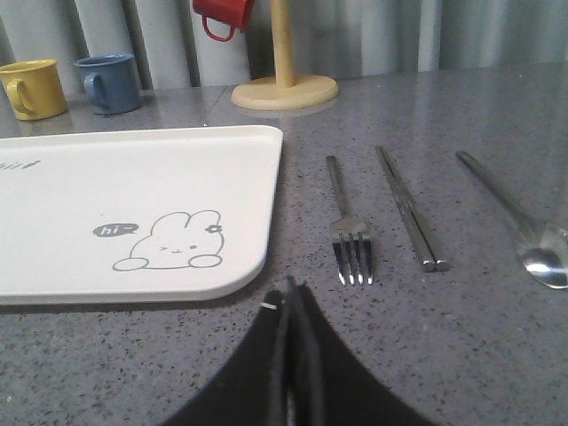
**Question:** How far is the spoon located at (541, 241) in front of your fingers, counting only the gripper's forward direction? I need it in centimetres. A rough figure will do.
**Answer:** 13

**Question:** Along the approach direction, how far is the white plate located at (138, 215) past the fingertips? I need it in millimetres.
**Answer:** 203

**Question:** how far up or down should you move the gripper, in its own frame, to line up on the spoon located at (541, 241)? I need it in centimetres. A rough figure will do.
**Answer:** down by 4

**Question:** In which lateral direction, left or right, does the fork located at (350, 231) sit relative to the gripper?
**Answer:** right

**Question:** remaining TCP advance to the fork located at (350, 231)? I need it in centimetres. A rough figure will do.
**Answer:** 14

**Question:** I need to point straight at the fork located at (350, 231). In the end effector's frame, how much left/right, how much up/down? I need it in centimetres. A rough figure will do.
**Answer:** right by 4, down by 4

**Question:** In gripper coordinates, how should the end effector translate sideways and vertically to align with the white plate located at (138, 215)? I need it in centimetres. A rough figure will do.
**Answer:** left by 11, down by 5

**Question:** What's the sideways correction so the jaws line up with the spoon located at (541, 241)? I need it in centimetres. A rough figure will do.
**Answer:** right by 14

